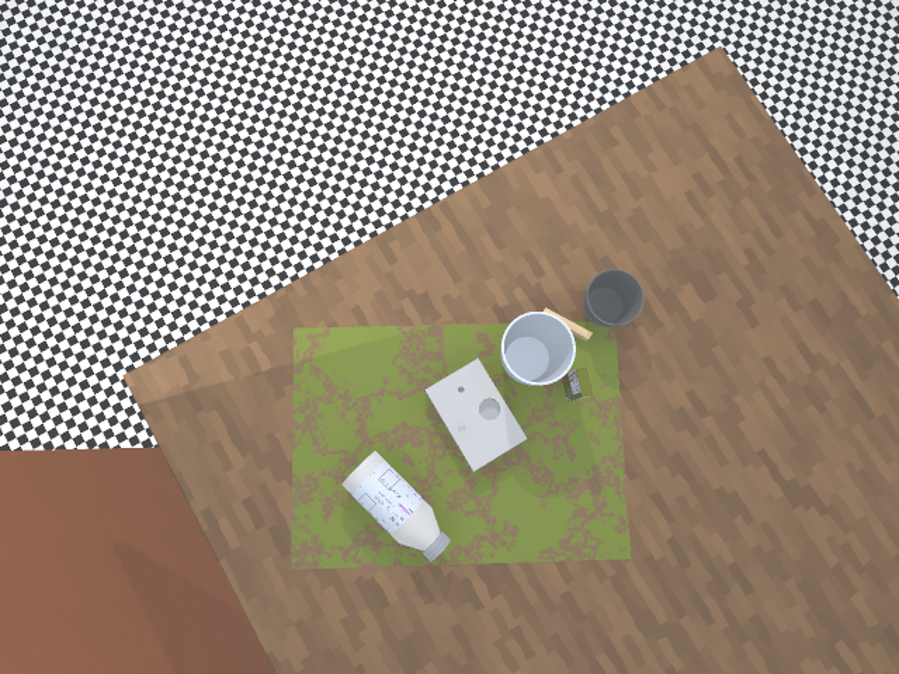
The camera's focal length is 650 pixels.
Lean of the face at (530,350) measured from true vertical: 90°
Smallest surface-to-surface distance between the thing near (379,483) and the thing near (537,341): 0.160 metres
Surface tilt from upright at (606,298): 89°
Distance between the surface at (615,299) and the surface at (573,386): 0.130 metres
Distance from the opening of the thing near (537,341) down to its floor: 0.086 metres
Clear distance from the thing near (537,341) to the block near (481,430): 0.019 metres
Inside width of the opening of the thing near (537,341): 0.071 metres
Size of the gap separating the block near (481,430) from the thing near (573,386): 0.064 metres
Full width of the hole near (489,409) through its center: 0.024 metres
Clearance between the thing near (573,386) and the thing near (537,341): 0.007 metres
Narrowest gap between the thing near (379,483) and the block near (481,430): 0.059 metres
